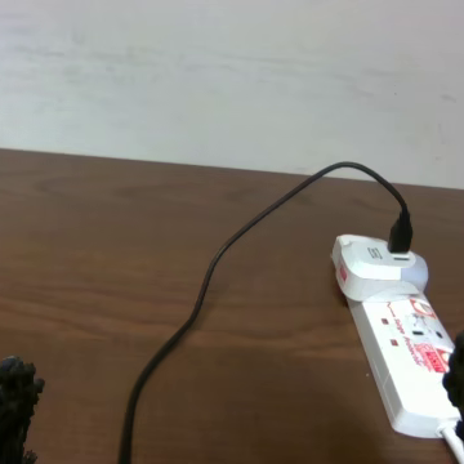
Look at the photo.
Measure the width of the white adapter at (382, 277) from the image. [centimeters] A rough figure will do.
Roughly 7 cm.
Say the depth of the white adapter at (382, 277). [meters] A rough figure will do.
Roughly 0.33 m.
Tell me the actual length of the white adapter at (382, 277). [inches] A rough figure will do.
Roughly 6 in.
